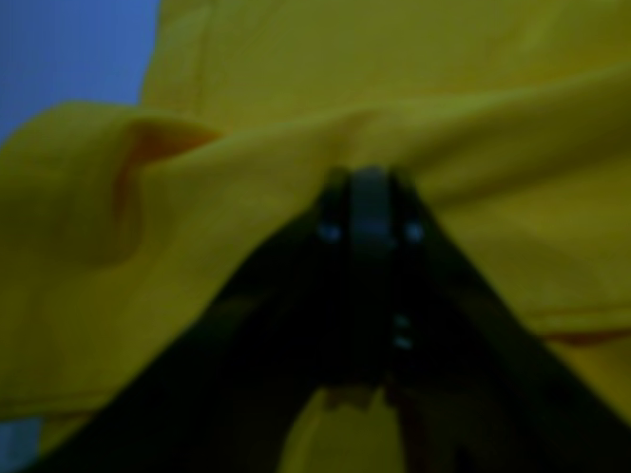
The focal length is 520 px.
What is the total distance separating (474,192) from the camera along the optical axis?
0.130 m

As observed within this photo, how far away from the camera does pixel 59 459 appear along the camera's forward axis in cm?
5.8

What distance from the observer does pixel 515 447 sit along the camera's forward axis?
0.062 metres

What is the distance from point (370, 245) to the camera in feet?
0.309

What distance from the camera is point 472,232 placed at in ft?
0.422
